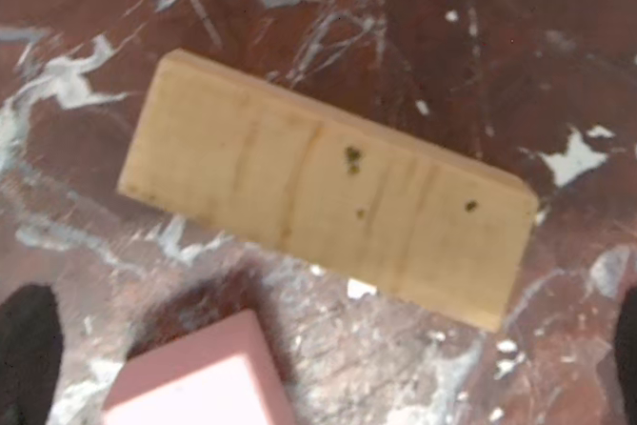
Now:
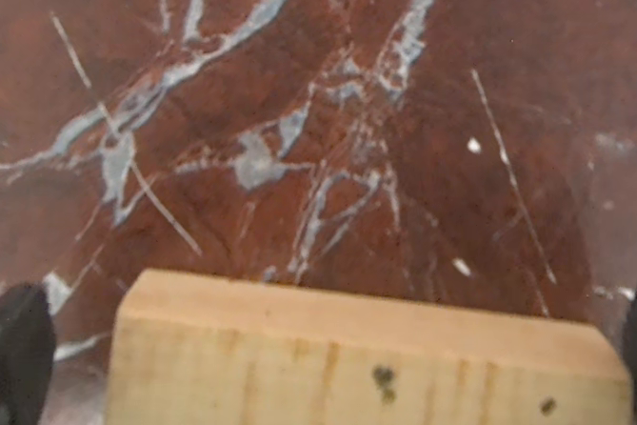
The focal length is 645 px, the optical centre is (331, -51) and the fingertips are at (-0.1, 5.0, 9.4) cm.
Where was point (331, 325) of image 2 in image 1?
[318, 112]
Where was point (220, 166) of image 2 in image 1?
out of view
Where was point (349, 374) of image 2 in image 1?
[328, 147]
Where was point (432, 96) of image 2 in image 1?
out of view
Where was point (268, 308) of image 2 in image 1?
[271, 91]
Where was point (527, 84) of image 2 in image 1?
out of view
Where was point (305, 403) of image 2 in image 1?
[289, 161]
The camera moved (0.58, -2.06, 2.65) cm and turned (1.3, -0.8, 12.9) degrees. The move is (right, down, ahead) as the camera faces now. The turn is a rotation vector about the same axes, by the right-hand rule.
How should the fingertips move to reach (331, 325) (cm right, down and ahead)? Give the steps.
Same point in image 1: (318, 112)
Lens distortion: small
Without the rotation = (318, 112) rotated by (-1.3, 0.8, -12.9) degrees = (365, 125)
Parallax in y = 125 - 325 = -200 px
Pixels from centre = 125 - (-51) = 176 px
Depth = (focal length × move down - pixels from centre × move ahead) / parallax = (645 × (-2.06) - 176 × 2.65) / (-200) = (-1328.7 - 466.4) / (-200) = -1795.1 / (-200) = 9.0 cm
Right of the camera ≈ 0.0 cm
Down from the camera ≈ 4.9 cm
Offset = (right, down, depth) - fingertips = (0.0, 4.9, 9.0) - (-0.1, 5.0, 9.4) = (0.1, -0.1, -0.4) cm
Between the fingers? yes
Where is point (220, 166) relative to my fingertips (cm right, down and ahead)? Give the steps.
Same point in image 1: out of view, so can't triangulate
Estimated depth ≈ 10.8 cm
Right of the camera ≈ -1.9 cm
Down from the camera ≈ 3.4 cm
Offset = (right, down, depth) - fingertips = (-1.9, 3.4, 10.8) - (-0.1, 5.0, 9.4) = (-1.8, -1.6, 1.4) cm
Between the fingers? no
